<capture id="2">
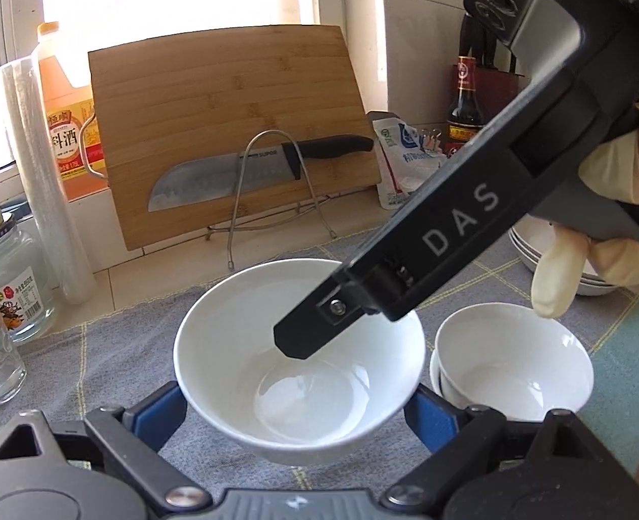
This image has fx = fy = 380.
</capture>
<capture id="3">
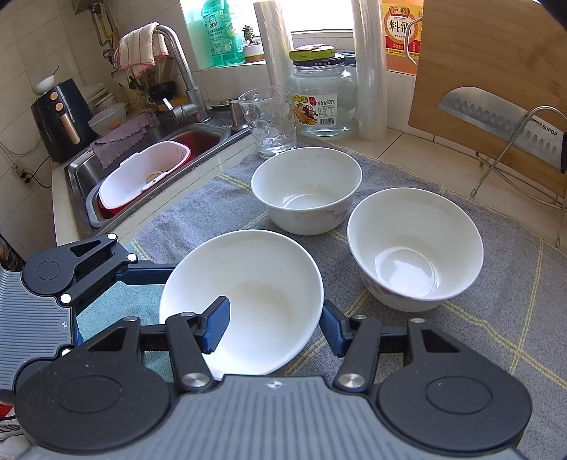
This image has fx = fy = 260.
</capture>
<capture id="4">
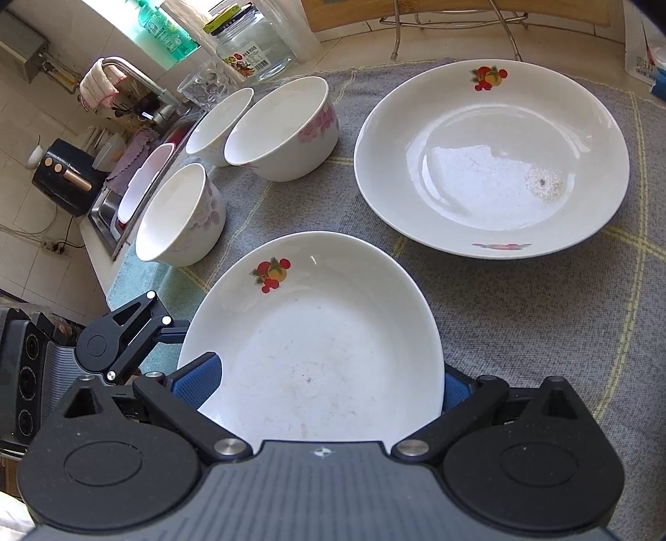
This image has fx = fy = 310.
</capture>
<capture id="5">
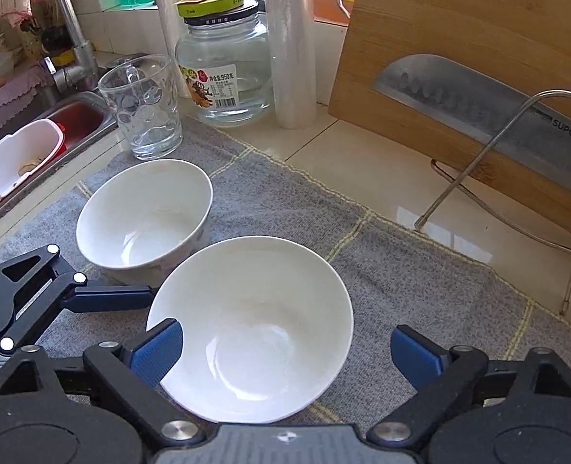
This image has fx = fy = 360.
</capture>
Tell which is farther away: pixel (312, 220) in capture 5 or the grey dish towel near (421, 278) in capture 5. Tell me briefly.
Pixel (312, 220) in capture 5.

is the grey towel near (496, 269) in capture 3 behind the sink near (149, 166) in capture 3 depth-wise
No

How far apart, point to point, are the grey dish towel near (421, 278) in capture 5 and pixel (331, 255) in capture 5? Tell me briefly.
0.069 meters or so.

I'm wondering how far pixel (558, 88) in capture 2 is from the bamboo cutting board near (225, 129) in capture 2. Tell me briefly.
About 0.403 meters.

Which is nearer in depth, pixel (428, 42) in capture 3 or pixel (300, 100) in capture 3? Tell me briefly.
Closer: pixel (428, 42) in capture 3

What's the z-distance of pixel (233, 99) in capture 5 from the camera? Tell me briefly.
Somewhere near 0.370 meters.

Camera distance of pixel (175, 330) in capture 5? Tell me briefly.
About 0.124 meters from the camera.

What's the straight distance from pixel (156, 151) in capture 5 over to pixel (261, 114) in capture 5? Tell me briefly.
My estimate is 0.127 meters.

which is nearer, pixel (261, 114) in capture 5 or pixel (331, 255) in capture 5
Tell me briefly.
Pixel (331, 255) in capture 5, it seems.

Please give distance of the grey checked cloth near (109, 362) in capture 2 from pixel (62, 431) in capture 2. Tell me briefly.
Around 0.250 meters, point to point.

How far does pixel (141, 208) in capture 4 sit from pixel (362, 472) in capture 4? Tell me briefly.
Approximately 0.570 meters.

